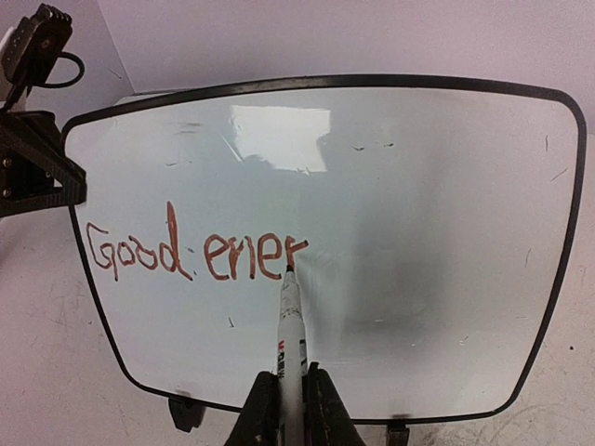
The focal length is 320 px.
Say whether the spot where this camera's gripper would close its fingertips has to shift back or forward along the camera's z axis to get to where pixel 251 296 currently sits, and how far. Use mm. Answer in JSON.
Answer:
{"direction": "forward", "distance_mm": 75}

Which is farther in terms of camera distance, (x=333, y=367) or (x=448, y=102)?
(x=333, y=367)

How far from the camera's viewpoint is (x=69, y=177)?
0.526 feet

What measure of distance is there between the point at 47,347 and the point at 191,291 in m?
0.270

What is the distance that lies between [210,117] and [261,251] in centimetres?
7.0

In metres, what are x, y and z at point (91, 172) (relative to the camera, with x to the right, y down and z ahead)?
(-0.119, -0.031, 0.165)

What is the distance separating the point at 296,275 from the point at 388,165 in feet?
0.229

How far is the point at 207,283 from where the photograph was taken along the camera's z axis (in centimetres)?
17.2

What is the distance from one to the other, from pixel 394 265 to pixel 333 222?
0.120 feet

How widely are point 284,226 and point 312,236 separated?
14mm

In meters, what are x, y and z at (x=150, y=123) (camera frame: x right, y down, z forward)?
(-0.072, -0.052, 0.149)

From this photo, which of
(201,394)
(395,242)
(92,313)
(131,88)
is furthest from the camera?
(131,88)

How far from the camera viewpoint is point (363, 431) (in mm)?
197

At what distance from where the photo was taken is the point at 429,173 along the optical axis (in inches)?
5.20

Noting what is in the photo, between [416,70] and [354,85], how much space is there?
48.3 cm

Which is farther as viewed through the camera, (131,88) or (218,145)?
(131,88)

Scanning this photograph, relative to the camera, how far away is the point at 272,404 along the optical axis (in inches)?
3.04

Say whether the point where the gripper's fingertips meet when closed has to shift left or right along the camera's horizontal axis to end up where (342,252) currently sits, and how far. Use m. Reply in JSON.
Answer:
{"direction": "right", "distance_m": 0.023}

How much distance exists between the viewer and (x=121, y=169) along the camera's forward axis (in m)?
0.160

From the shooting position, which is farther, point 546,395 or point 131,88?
point 131,88

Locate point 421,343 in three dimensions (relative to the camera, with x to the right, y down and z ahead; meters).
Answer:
(0.072, 0.065, 0.159)

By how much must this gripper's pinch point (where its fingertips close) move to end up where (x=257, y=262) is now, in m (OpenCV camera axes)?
(-0.019, -0.032, 0.068)

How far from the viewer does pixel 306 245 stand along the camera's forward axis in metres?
0.154

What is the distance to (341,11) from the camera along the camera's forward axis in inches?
18.48

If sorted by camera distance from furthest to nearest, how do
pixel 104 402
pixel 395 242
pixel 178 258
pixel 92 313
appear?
pixel 92 313 → pixel 104 402 → pixel 178 258 → pixel 395 242

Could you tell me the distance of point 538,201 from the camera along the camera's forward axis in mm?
124

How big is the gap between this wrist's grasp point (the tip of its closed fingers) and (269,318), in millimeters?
79
